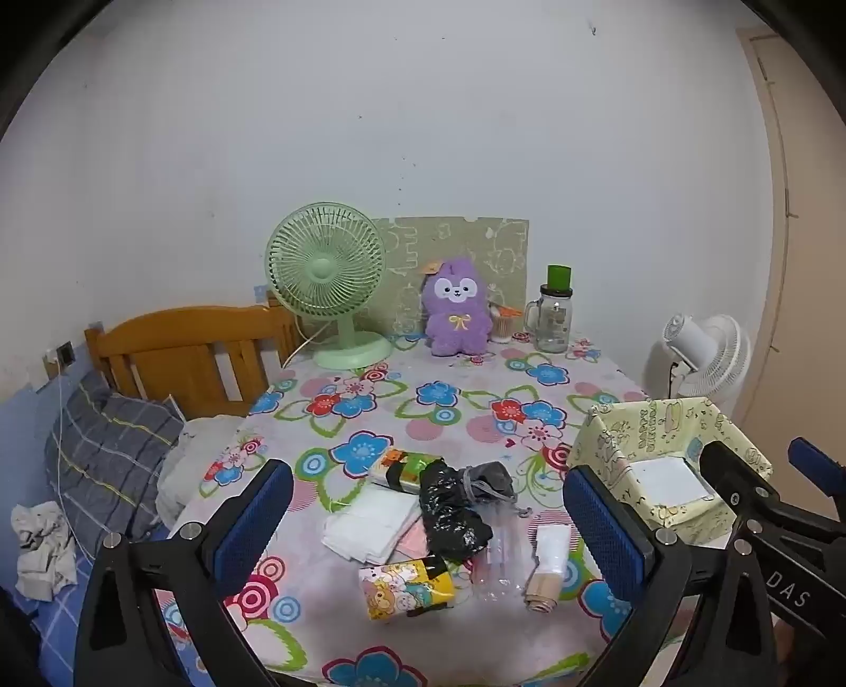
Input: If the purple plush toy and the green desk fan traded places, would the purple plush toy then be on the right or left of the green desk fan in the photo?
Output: left
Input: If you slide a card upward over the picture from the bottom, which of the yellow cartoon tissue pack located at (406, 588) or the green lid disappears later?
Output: the green lid
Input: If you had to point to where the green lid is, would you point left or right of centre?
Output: right
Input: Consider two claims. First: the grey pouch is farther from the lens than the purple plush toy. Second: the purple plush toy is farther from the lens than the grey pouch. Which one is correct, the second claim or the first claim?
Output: the second claim
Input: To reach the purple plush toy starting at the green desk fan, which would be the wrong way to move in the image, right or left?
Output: left
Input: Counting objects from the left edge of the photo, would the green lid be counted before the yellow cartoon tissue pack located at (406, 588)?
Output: no
